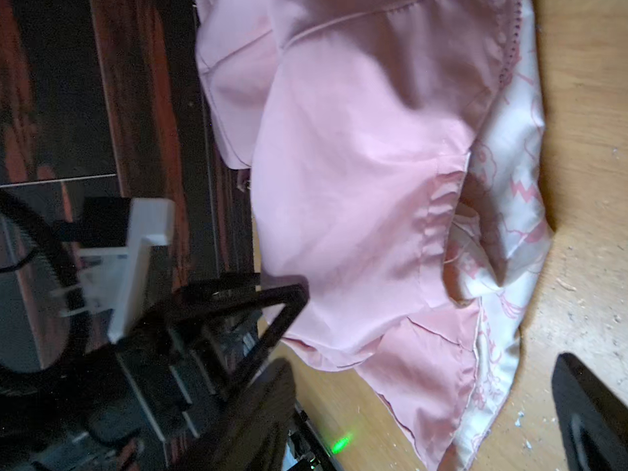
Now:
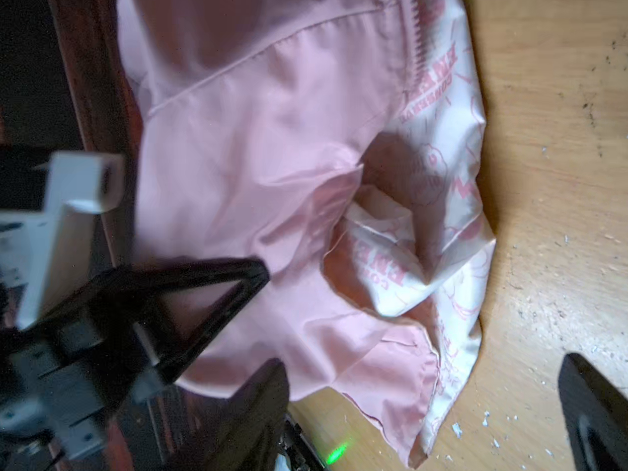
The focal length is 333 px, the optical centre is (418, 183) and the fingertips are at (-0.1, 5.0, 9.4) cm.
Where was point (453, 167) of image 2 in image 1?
[506, 168]
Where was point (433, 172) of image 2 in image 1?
[480, 170]
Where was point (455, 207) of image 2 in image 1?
[519, 211]
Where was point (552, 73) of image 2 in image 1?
out of view
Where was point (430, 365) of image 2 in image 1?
[468, 373]
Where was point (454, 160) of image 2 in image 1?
[508, 162]
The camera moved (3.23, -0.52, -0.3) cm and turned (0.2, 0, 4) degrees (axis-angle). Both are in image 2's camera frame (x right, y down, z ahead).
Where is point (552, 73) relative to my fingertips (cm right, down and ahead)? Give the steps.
Match in image 1: out of view, so can't triangulate
Depth by eye ≈ 15.7 cm
Right of the camera ≈ 6.3 cm
Down from the camera ≈ -4.9 cm
Offset = (right, down, depth) − fingertips = (6.3, -4.9, 15.7) − (-0.1, 5.0, 9.4) = (6.4, -9.9, 6.3) cm
Between the fingers? no
